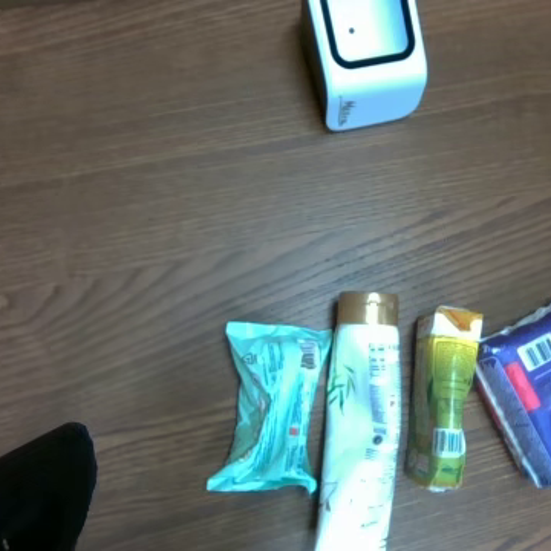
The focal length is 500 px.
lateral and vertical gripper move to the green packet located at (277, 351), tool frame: Left by 53 mm, down by 148 mm
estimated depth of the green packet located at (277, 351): 384 mm
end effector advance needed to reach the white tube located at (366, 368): 235 mm
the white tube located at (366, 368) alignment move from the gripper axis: Right by 15 mm, down by 154 mm
